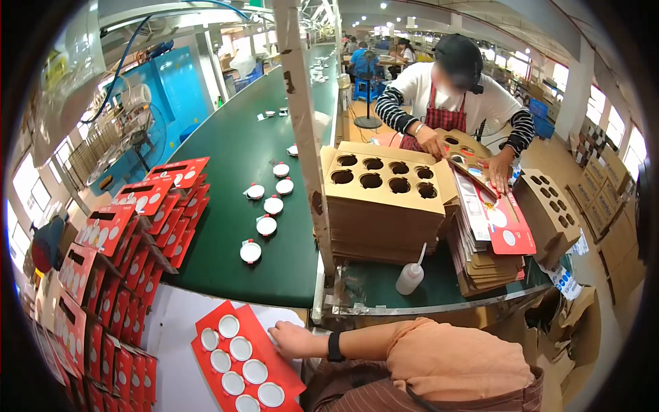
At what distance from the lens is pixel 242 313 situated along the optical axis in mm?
531

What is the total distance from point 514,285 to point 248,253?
96.0 centimetres

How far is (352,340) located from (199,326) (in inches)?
19.53

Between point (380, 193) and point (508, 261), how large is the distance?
0.45 metres

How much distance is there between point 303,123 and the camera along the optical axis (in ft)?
0.90

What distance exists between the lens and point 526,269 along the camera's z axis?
1.721ft

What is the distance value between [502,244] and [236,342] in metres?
0.77

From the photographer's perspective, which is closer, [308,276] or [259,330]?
[259,330]

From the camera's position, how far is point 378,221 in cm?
51.7

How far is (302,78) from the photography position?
228mm

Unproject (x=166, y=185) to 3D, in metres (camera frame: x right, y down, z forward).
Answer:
(-0.554, -0.092, 0.553)

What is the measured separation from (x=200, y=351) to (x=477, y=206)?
93.5 cm

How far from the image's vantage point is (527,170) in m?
0.65

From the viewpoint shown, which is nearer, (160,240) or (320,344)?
(320,344)

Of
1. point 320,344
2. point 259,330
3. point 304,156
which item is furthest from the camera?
point 259,330

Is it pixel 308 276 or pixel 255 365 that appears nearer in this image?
pixel 255 365

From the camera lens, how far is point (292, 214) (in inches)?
31.73

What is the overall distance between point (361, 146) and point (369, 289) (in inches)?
17.85

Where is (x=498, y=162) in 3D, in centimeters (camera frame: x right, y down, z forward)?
(59.3, -17.5, 55.8)

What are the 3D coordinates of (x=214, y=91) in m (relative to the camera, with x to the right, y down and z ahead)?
(-2.194, -2.276, 3.050)

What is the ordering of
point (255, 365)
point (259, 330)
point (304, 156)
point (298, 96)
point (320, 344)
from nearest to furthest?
point (298, 96)
point (304, 156)
point (320, 344)
point (255, 365)
point (259, 330)

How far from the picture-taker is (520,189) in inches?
25.03

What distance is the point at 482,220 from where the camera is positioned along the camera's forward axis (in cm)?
46.8
